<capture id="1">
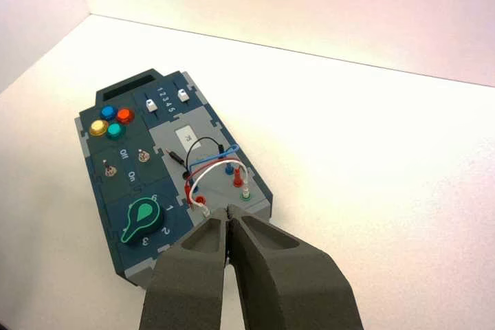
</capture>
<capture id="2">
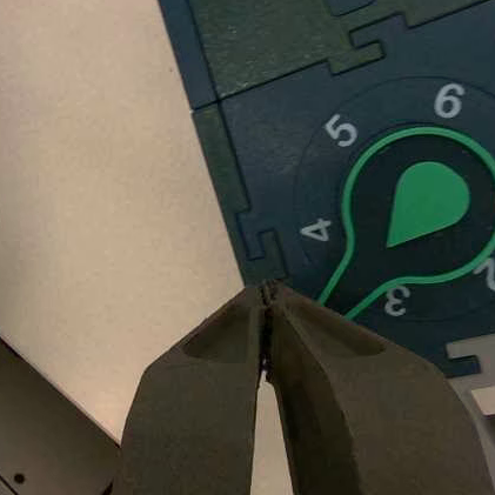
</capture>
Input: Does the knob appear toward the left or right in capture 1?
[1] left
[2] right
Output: [1]
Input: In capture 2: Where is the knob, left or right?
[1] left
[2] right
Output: [2]
